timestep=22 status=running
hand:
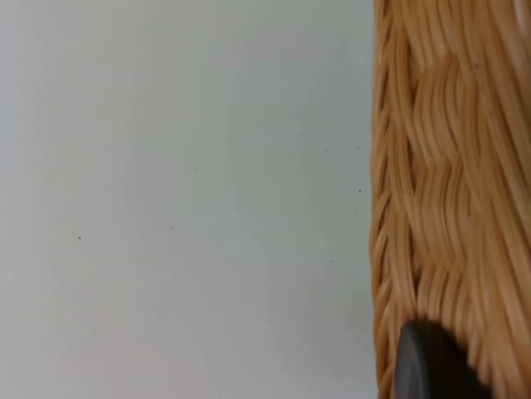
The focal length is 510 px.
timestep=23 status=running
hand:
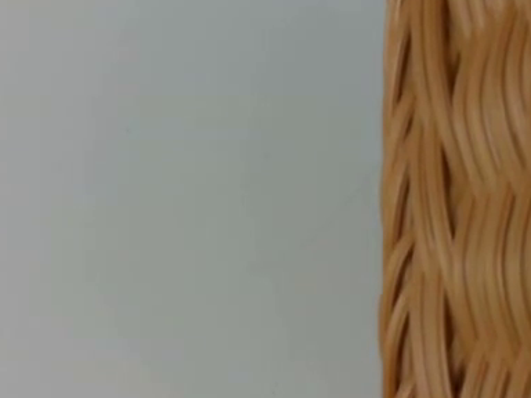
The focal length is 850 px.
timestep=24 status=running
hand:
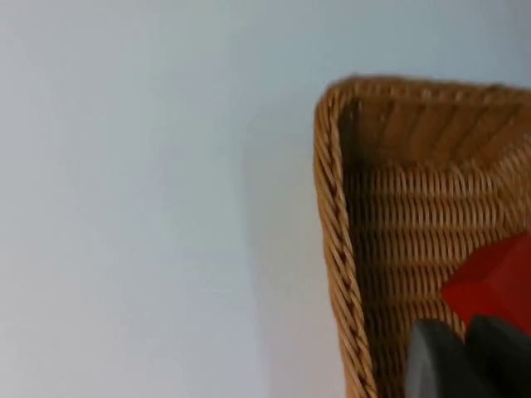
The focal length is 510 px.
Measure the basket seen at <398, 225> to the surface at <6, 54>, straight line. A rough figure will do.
roughly 284 mm

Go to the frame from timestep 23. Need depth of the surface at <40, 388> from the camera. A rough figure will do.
roughly 221 mm

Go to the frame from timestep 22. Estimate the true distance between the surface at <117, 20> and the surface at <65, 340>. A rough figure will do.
roughly 130 mm

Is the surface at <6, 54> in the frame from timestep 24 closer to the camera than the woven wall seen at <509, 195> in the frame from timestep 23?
no

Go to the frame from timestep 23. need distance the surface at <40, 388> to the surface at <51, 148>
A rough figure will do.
roughly 68 mm

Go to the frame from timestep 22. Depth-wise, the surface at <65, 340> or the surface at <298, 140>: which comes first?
the surface at <65, 340>

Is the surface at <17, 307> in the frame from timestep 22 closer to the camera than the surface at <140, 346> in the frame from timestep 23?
yes

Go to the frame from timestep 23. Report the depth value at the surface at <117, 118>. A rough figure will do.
roughly 248 mm

